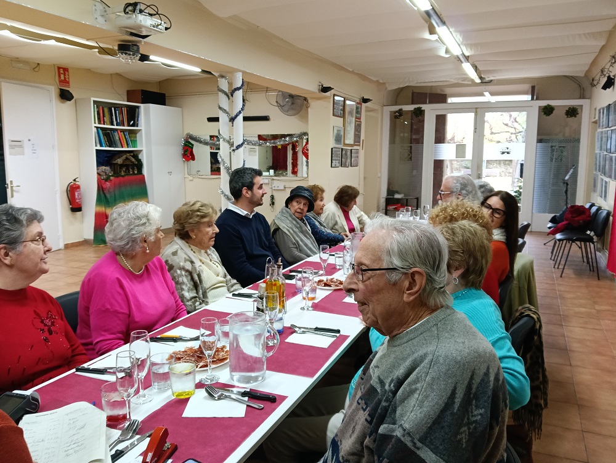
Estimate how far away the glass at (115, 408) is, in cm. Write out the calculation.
Edges: (111, 381), (118, 428)
Real size ≈ 12.2 cm
Apparent size = √((118 - 111)² + (428 - 381)²) = 48 px
Focal length ≈ 480 px
Depth = focal length × real size / apparent size = 480 × 12.2 / 48 = 122.0 cm
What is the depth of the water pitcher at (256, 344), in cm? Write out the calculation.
Edges: (248, 311), (249, 387)
Real size ≈ 23.6 cm
Apparent size = √((249 - 248)² + (387 - 311)²) = 76 px
Depth = focal length × real size / apparent size = 480 × 23.6 / 76 = 149.1 cm
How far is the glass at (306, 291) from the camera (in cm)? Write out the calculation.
Edges: (307, 269), (305, 310)
Real size ≈ 18.5 cm
Apparent size = √((307 - 305)² + (310 - 269)²) = 41 px
Depth = focal length × real size / apparent size = 480 × 18.5 / 41 = 216.6 cm
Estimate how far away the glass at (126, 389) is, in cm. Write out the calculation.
Edges: (122, 351), (130, 419)
Real size ≈ 18.6 cm
Apparent size = √((130 - 122)² + (419 - 351)²) = 68 px
Depth = focal length × real size / apparent size = 480 × 18.6 / 68 = 131.3 cm
